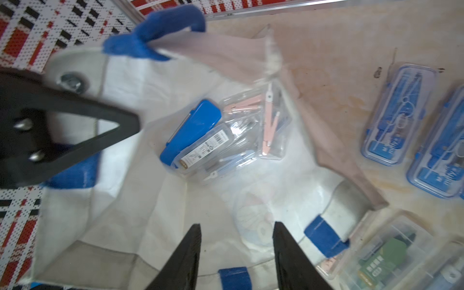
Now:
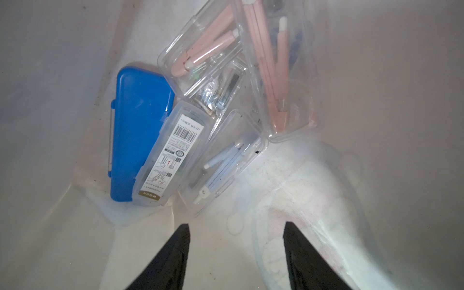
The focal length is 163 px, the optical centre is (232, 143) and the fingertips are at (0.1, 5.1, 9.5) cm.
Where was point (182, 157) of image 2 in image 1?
[211, 150]
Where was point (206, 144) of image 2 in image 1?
[225, 149]
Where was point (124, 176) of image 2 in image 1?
[174, 148]
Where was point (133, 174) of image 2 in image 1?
[179, 149]
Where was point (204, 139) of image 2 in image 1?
[225, 146]
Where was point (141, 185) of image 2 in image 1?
[182, 157]
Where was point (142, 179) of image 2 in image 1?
[184, 153]
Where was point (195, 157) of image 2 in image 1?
[216, 153]
